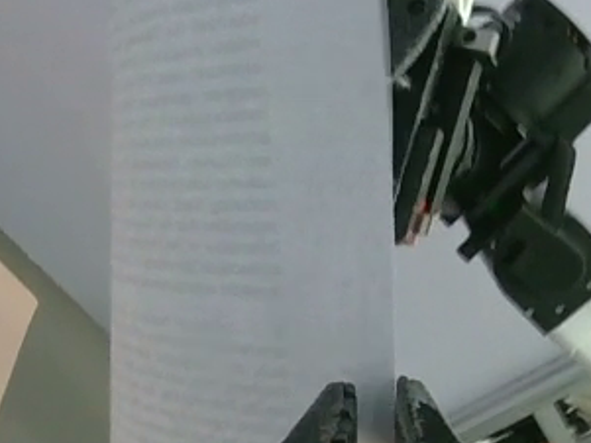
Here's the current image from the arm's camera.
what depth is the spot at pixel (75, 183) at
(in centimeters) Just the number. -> 68.4
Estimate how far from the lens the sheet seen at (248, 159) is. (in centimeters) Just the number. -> 16.4
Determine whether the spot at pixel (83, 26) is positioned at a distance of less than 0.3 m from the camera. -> no
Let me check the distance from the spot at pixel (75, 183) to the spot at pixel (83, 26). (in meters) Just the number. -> 0.132
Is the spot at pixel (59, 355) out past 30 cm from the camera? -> yes
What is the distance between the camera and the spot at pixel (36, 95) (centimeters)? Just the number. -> 64.9
